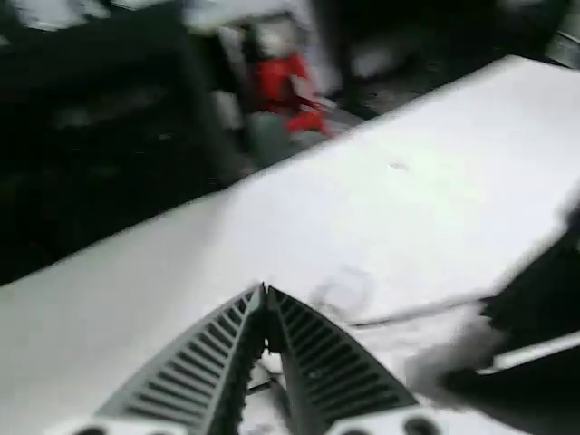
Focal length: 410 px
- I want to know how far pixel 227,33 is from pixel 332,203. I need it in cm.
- approx. 208.4 centimetres
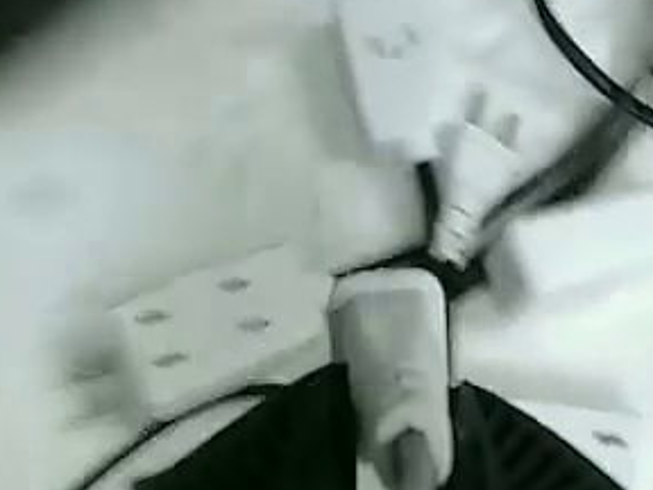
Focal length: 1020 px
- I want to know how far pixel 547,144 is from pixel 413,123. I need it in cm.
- approx. 4.3 centimetres
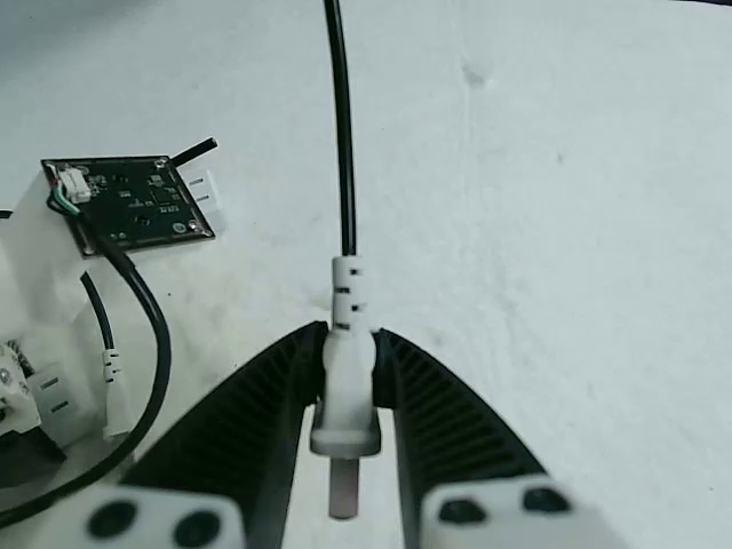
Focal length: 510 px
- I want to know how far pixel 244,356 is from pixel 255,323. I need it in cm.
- approx. 1.8 centimetres
